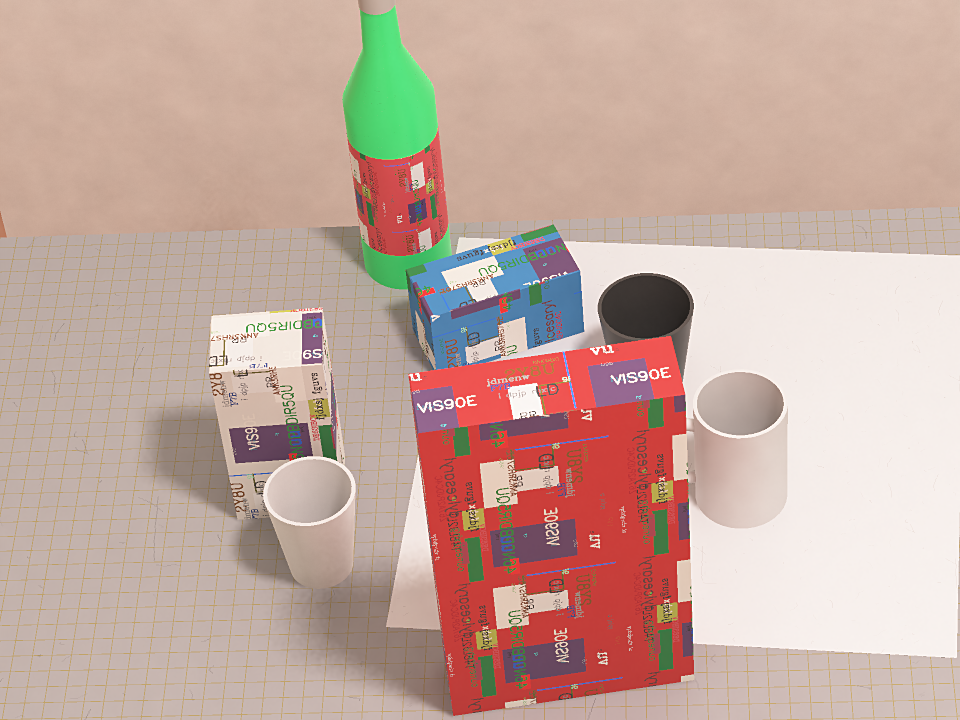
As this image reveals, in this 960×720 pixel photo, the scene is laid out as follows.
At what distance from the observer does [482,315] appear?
2.461 metres

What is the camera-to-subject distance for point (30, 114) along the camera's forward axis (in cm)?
291.0

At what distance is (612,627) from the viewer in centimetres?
219.8

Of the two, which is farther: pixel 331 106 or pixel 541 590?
pixel 331 106

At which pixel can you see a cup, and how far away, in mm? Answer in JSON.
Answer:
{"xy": [314, 518], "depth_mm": 2359}

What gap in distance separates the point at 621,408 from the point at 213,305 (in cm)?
63.5

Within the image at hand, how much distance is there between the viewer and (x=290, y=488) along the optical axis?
233.2 cm

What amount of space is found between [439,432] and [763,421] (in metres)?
0.418

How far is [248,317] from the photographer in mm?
2315

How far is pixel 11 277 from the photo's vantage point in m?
2.614

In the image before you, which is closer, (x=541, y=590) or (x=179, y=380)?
(x=541, y=590)

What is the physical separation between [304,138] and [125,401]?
50.7 centimetres

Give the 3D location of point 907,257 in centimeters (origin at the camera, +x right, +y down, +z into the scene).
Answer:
(36.4, -8.7, 255.3)

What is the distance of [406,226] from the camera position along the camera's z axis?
8.257ft

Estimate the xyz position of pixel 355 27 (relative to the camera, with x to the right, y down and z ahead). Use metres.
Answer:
(-0.117, -0.312, 2.820)

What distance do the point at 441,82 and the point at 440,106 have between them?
30mm

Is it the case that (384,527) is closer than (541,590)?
No

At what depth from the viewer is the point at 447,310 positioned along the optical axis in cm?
244.4
